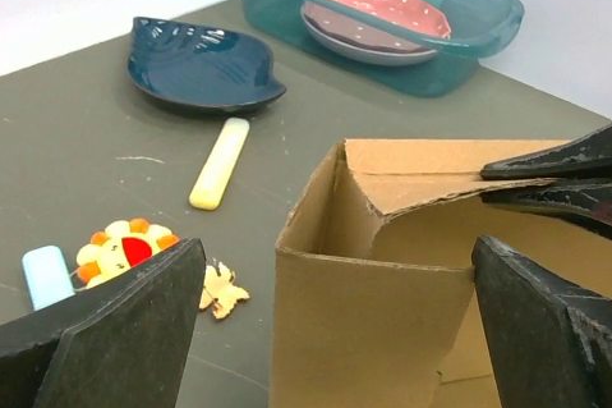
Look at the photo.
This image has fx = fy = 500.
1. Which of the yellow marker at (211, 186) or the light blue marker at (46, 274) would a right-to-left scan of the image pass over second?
the light blue marker
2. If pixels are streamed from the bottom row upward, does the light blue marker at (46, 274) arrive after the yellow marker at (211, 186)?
no
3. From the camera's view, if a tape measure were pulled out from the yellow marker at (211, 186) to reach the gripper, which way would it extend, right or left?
right
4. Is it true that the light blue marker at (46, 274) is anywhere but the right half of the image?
yes
